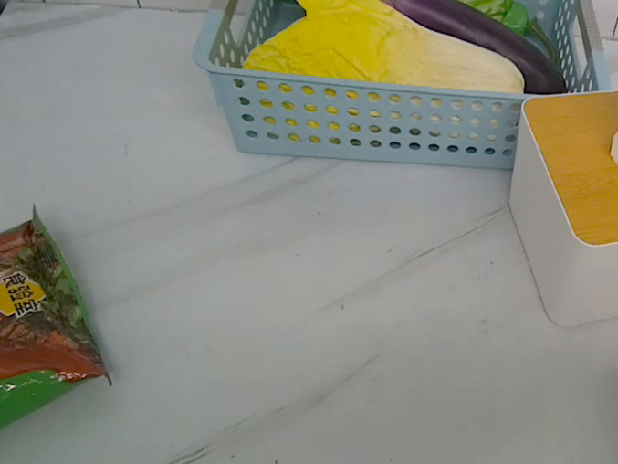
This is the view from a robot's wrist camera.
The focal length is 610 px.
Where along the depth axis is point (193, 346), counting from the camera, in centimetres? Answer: 42.7
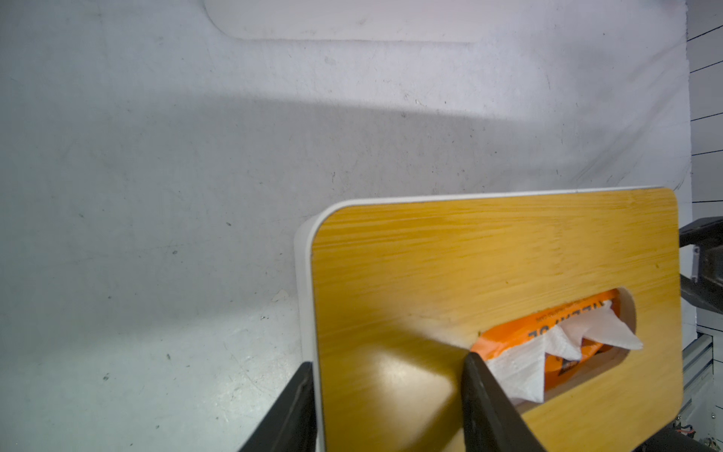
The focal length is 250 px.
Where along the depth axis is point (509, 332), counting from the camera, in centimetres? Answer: 9.5
